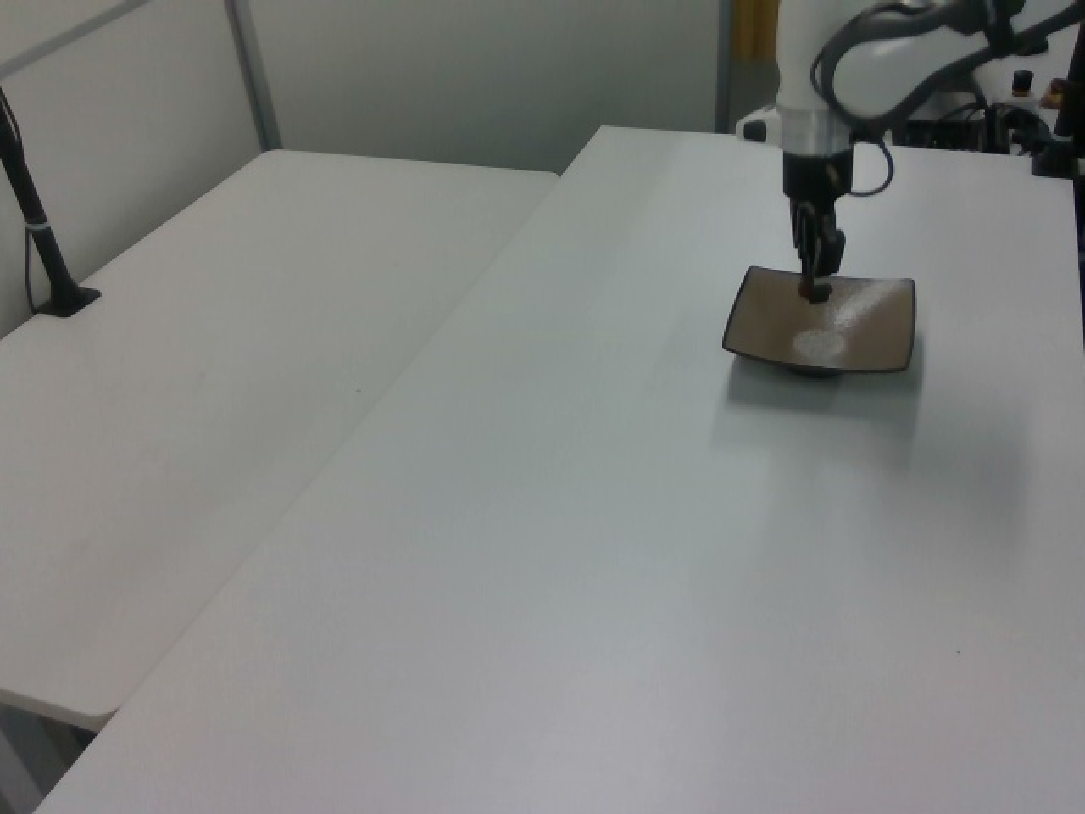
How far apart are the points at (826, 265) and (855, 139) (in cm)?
14.0
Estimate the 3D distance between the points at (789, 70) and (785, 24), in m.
0.045
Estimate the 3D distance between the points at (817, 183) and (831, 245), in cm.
6.7
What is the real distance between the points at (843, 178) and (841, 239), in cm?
6.6
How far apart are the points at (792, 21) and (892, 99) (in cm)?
16.0
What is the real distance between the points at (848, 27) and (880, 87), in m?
0.126
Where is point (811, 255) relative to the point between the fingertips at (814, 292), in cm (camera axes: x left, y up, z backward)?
1.8, 3.6, 5.4
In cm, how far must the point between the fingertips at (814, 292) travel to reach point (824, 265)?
6.8
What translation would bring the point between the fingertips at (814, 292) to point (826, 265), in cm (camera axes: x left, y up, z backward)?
0.4, 2.3, 6.4
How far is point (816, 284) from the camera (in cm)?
118.7
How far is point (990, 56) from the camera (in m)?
0.898
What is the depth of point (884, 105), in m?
0.946
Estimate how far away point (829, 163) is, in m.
1.108
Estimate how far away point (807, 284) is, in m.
1.235
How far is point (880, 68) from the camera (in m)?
0.930
